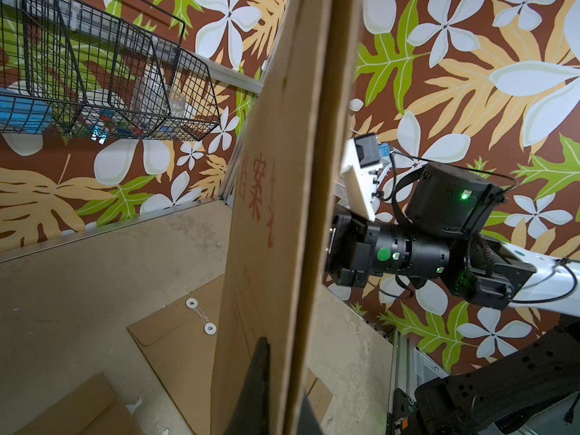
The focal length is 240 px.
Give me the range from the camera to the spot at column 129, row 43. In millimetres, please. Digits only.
380
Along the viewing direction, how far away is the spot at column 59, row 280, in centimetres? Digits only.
40.9
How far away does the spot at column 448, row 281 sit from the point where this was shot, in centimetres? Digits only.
29.5
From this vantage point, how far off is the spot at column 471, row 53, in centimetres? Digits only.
56.1
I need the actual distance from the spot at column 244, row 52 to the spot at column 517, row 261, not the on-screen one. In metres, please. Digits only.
0.696
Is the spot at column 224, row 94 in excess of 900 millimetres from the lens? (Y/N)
N.
